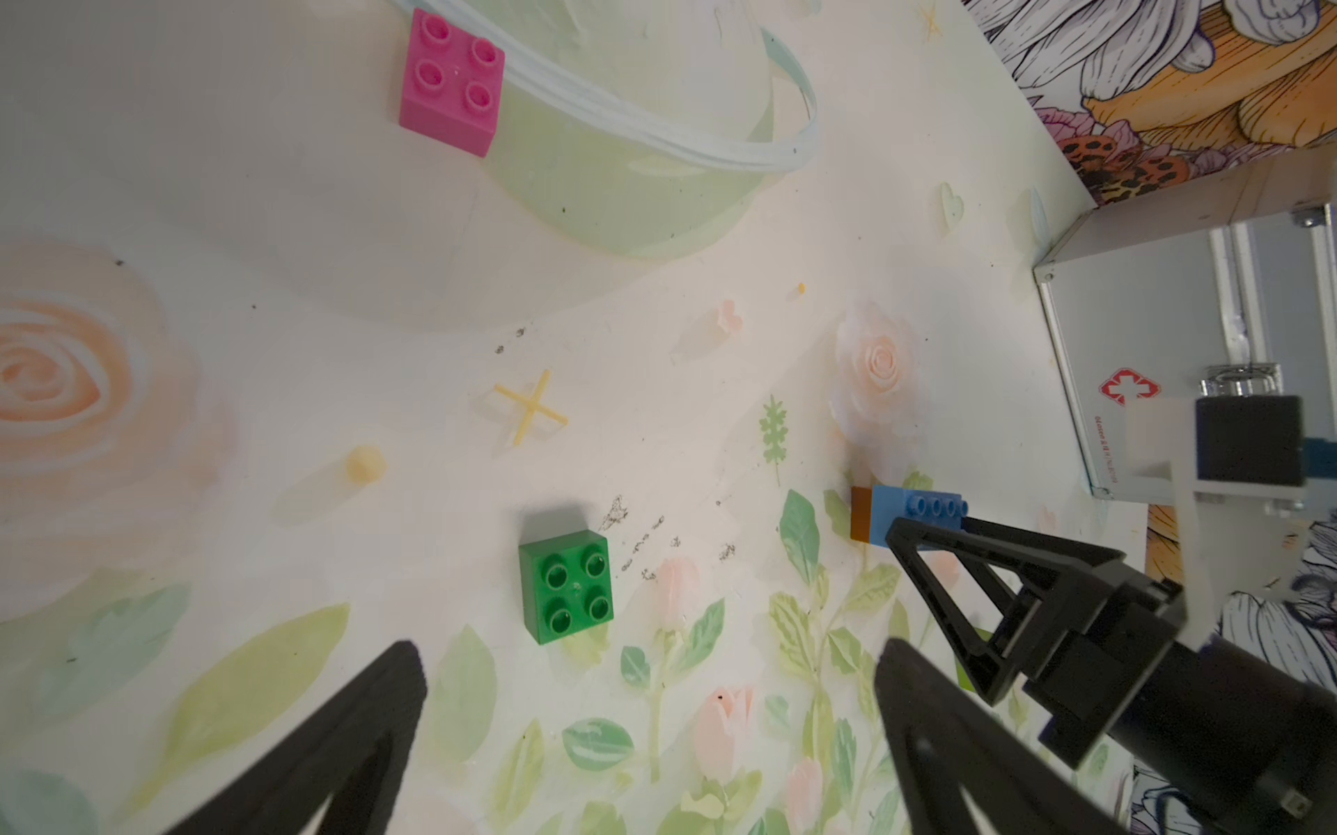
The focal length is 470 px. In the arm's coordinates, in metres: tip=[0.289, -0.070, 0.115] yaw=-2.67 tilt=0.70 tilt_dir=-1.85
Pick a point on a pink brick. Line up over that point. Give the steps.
Pink brick: at (457, 65)
Spot straight below the gripper: (525, 548)
Offset right in the image ≈ -0.026 m
Offset up in the image ≈ 0.166 m
Image right, in the arm's axes = (cos(yaw), sin(yaw)) = (cos(-2.67), sin(-2.67)) = (-0.891, -0.454)
Image up, in the arm's axes = (-sin(yaw), cos(yaw)) = (0.454, -0.891)
Move = offset right · image right + offset up · image up = -0.026 · (-0.891, -0.454) + 0.166 · (0.454, -0.891) = (0.099, -0.136) m
Target = tip + move = (0.289, -0.070) + (0.099, -0.136) = (0.388, -0.206) m
Length of the move = √(0.099² + (-0.136)²) = 0.168 m
Lined up before the move (within 0.02 m)? 0.168 ≥ 0.02, so no
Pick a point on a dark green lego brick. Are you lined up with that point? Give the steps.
Dark green lego brick: at (564, 563)
Spot straight below the gripper: (525, 548)
Offset right in the image ≈ 0.012 m
Offset up in the image ≈ -0.005 m
Image right, in the arm's axes = (cos(yaw), sin(yaw)) = (cos(-2.67), sin(-2.67)) = (-0.891, -0.454)
Image up, in the arm's axes = (-sin(yaw), cos(yaw)) = (0.454, -0.891)
Move = offset right · image right + offset up · image up = 0.012 · (-0.891, -0.454) + (-0.005) · (0.454, -0.891) = (-0.013, -0.001) m
Target = tip + move = (0.289, -0.070) + (-0.013, -0.001) = (0.276, -0.071) m
Length of the move = √((-0.013)² + (-0.001)²) = 0.013 m
Lined up (within 0.02 m)? 0.013 < 0.02, so yes
